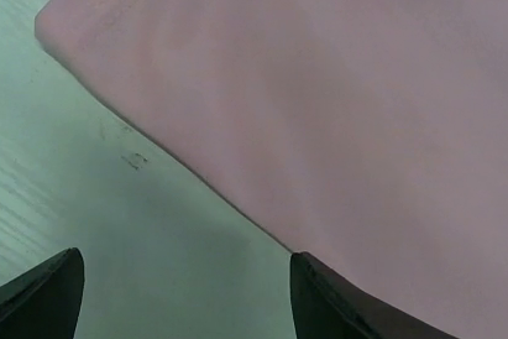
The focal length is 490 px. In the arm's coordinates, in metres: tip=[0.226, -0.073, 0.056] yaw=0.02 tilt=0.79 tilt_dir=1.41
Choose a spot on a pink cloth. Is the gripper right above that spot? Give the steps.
Pink cloth: at (375, 71)
Where the gripper would land: (173, 235)
Error right in the image ≈ 0.080 m
Error up in the image ≈ 0.065 m
Image right, in the arm's axes = (cos(yaw), sin(yaw)) = (cos(0.02), sin(0.02)) = (1.000, 0.020)
Image up, in the arm's axes = (-sin(yaw), cos(yaw)) = (-0.020, 1.000)
Move = error right × image right + error up × image up = 0.080 × (1.000, 0.020) + 0.065 × (-0.020, 1.000) = (0.079, 0.067) m
New position = tip + move = (0.226, -0.073) + (0.079, 0.067) = (0.305, -0.006) m
Distance to move = √(0.079² + 0.067²) = 0.104 m
Lined up (within 0.02 m)? 0.104 ≥ 0.02, so no
